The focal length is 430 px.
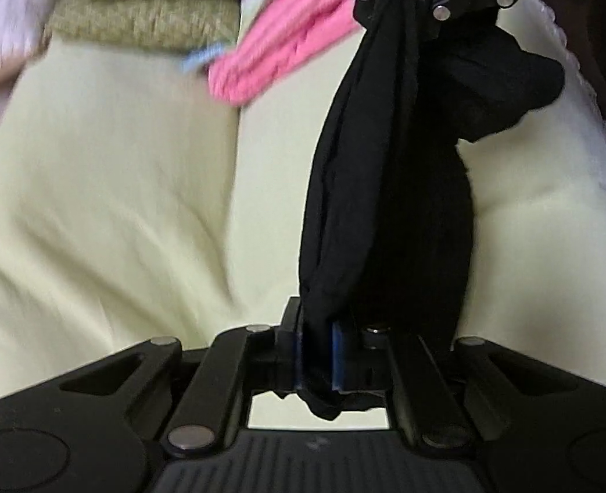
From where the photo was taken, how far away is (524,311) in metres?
0.335

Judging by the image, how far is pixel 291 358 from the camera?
110 millimetres

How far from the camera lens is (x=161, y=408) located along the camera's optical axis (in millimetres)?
80

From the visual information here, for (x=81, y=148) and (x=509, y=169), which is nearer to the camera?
(x=509, y=169)

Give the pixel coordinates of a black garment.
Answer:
(378, 178)

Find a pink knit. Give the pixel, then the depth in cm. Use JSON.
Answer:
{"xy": [285, 33], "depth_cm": 63.0}

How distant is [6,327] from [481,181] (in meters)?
0.638

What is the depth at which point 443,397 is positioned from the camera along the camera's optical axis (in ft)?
0.238

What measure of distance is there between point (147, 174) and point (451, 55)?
0.599 m

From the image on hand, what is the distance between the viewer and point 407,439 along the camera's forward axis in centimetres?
6.4

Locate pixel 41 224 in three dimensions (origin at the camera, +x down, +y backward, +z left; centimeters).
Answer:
(-2.5, -57.7, 40.0)

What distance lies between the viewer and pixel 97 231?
63.0 cm

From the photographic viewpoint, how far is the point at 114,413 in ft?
0.212

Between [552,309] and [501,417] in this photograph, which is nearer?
[501,417]

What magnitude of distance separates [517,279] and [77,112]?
2.233ft

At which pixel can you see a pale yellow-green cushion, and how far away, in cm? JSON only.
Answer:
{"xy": [105, 190], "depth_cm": 64.4}

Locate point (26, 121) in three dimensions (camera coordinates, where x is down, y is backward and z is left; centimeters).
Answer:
(-19.5, -59.0, 46.0)

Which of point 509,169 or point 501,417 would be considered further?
point 509,169

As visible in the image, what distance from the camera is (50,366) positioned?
0.528 meters

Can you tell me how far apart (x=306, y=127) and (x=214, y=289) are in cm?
29.7
